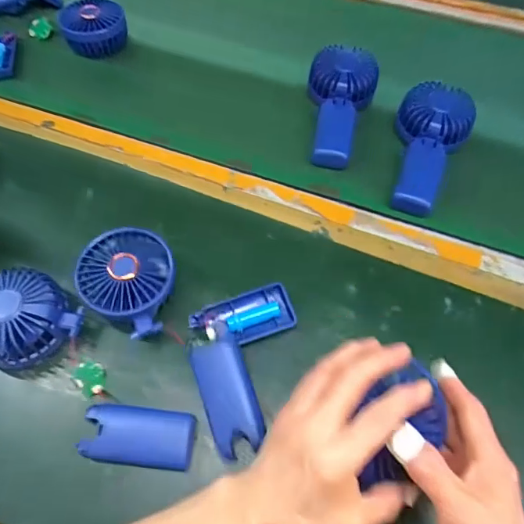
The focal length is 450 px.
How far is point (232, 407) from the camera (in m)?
0.365
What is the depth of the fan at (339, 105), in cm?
53.9
